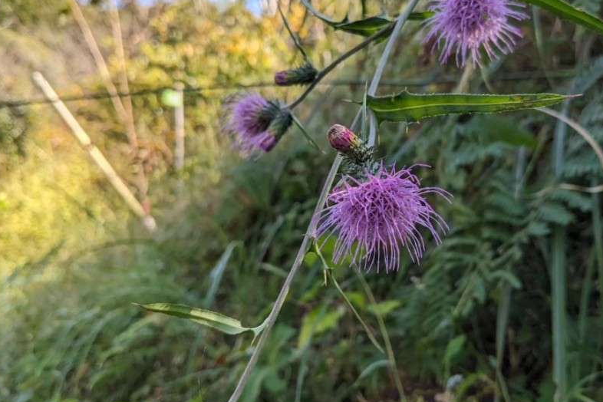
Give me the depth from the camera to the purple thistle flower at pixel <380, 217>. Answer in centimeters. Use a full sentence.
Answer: The distance from the camera to the purple thistle flower at pixel <380, 217> is 17.7cm.
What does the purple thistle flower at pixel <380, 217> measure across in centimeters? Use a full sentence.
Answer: Measured across, the purple thistle flower at pixel <380, 217> comes to 3.9cm.
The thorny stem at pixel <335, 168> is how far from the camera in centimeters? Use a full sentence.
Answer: Along the camera's viewing axis, the thorny stem at pixel <335, 168> is 17.4cm out.
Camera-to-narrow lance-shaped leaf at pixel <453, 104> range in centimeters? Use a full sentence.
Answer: The depth of the narrow lance-shaped leaf at pixel <453, 104> is 16.2cm.
